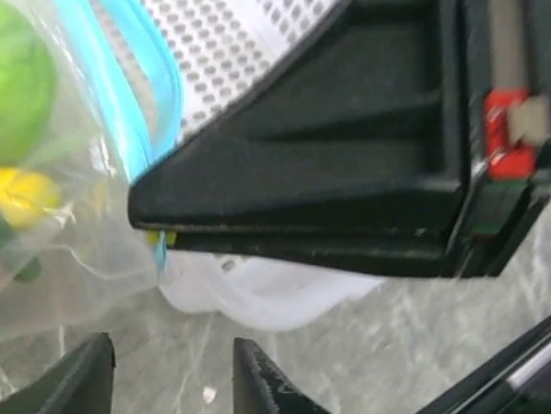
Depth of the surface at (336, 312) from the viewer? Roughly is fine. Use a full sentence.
Seen from the camera, the surface at (336, 312) lies at a depth of 0.40 m.

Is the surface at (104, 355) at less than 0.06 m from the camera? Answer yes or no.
No.

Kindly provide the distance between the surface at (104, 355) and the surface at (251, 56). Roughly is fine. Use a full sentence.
A straight line from the surface at (104, 355) to the surface at (251, 56) would be 0.37 m long.

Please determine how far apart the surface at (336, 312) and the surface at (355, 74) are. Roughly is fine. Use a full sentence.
Measured in 3D, the distance from the surface at (336, 312) to the surface at (355, 74) is 0.26 m.

